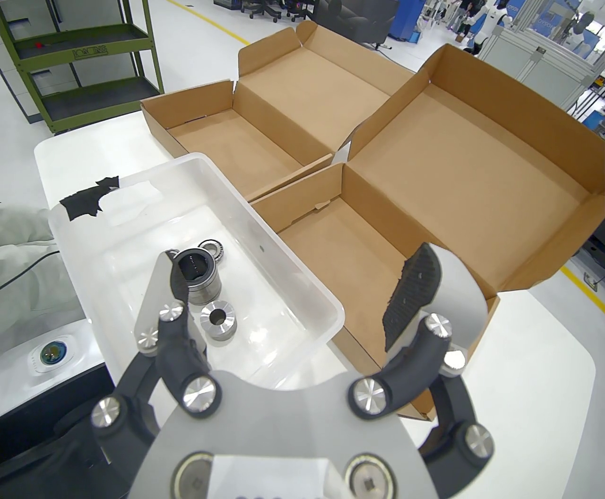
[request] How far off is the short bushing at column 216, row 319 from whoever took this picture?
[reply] roughly 0.260 meters
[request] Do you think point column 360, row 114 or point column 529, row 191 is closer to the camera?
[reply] point column 529, row 191
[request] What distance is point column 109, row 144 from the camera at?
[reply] roughly 0.429 meters
